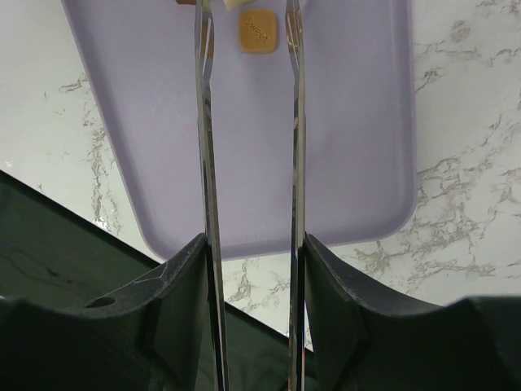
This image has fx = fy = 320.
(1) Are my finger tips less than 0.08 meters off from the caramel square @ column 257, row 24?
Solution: no
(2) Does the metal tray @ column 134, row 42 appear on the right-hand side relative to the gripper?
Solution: no
